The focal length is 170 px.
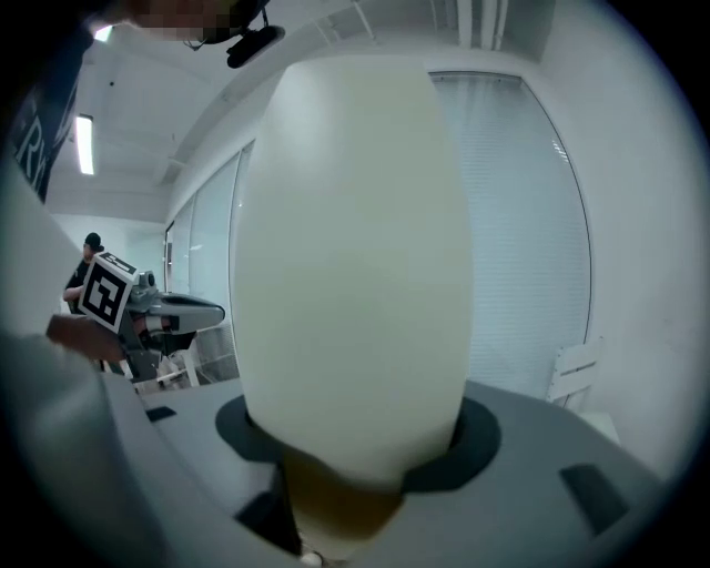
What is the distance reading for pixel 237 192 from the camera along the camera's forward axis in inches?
44.19

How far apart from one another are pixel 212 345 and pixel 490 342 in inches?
88.60

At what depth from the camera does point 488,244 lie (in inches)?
22.09

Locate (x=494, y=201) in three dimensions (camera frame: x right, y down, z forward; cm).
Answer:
(57.8, -34.0, 54.1)

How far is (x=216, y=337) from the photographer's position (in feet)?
4.330

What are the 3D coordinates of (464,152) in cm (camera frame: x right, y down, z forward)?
(49.3, -59.3, 56.8)

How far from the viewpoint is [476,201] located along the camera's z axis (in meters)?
0.569

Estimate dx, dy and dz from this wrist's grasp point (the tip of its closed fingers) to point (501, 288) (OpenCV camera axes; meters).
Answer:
(0.592, -0.028, 0.439)

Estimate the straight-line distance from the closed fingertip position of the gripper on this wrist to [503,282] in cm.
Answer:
74.1

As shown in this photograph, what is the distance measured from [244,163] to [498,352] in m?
2.123

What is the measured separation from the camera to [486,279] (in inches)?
22.40

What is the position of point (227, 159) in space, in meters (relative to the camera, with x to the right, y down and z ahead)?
(-1.316, -1.275, 1.239)

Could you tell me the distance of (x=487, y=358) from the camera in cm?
56.1

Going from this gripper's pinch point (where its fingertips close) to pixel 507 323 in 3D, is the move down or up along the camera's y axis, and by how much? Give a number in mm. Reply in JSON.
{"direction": "down", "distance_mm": 113}

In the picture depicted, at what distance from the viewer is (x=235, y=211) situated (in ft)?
3.682

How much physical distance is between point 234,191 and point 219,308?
149.7cm

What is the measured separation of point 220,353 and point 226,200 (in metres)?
1.457

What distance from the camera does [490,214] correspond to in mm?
551

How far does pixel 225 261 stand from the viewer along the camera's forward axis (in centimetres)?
117.5

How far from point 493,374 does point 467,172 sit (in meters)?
0.883

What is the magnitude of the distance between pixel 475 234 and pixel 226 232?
1683 millimetres
